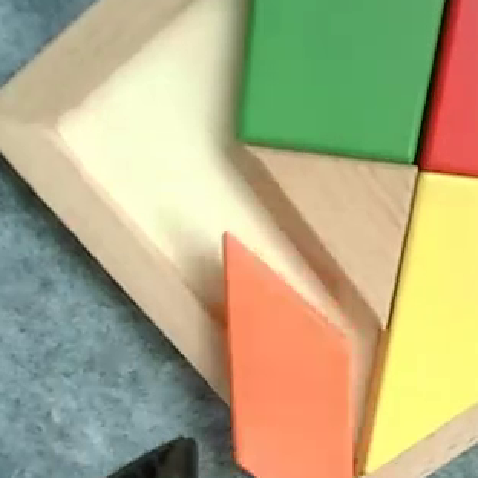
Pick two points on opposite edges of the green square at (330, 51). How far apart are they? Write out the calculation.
Physical size ≈ 3.5 cm
Opposite edges: (246, 41), (432, 64)
Size in the image = √((432 - 246)² + (64 - 41)²) = 187 px
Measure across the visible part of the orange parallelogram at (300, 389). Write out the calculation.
Physical size ≈ 2.6 cm
Opposite edges: (232, 394), (352, 386)
Size in the image = √((352 - 232)² + (394 - 386)²) = 120 px
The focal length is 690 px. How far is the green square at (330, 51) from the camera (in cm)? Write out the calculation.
Distance from the camera = focal length · physical size / size in the image = 690 · 3.5 / 187 = 12.9 cm
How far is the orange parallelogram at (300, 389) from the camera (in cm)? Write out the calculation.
Distance from the camera = focal length · physical size / size in the image = 690 · 2.6 / 120 = 14.9 cm
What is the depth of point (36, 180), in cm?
13.6
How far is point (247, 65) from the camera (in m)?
0.13
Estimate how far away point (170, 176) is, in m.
0.14
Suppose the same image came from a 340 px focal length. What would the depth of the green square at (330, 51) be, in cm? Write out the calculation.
Distance from the camera = focal length · physical size / size in the image = 340 · 3.5 / 187 = 6.4 cm
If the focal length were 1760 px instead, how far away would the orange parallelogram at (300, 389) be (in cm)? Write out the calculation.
Distance from the camera = focal length · physical size / size in the image = 1760 · 2.6 / 120 = 38.1 cm
